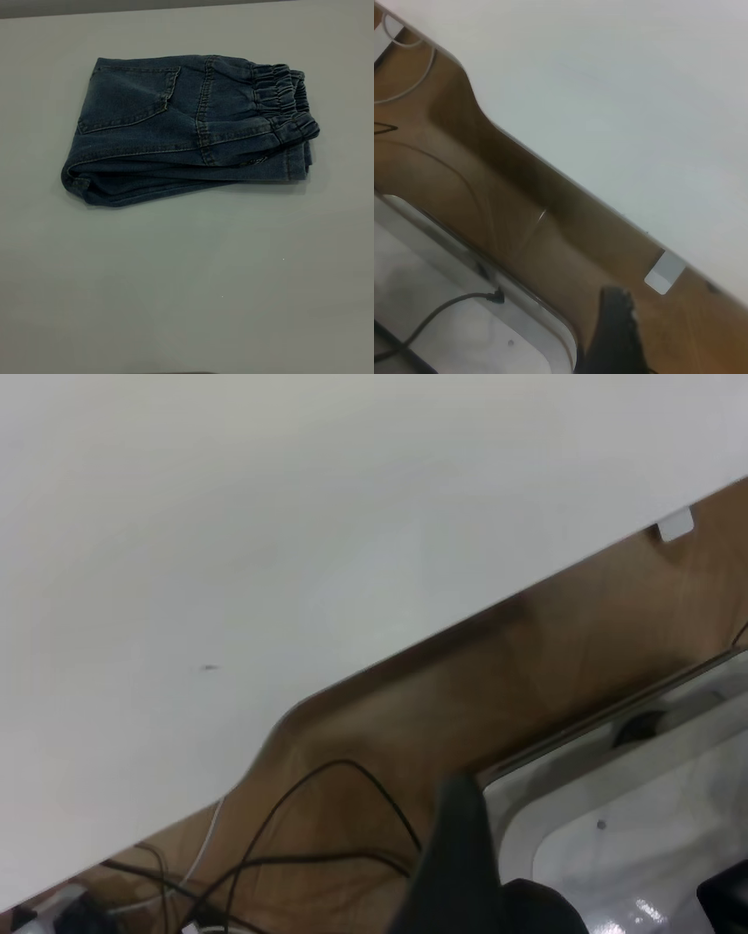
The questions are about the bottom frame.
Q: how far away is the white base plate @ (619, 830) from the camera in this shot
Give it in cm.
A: 76.0cm
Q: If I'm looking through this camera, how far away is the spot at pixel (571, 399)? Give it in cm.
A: 35.4cm
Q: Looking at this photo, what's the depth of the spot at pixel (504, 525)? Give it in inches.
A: 13.5in
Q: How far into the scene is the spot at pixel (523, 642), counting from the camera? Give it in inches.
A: 37.1in
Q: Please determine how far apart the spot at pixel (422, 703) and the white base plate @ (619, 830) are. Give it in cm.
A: 27.9cm
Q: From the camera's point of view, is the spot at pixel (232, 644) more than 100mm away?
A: yes
